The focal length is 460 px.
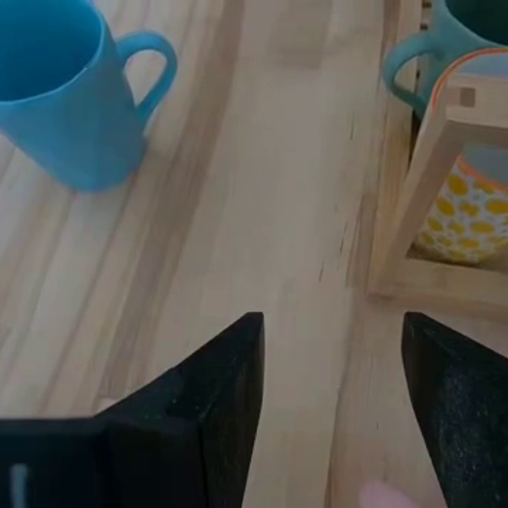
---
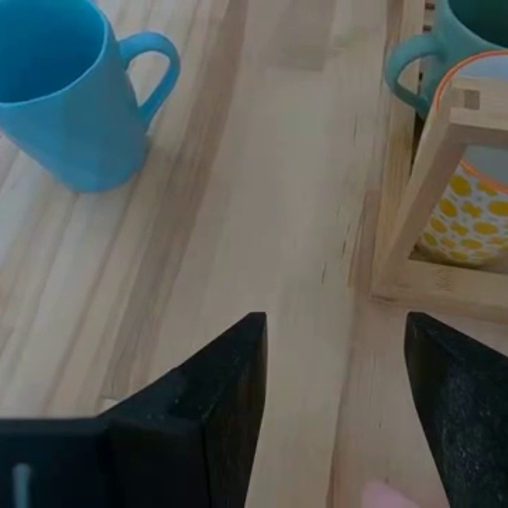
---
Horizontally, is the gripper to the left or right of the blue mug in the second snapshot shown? right
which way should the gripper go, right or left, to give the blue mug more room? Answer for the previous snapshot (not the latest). right
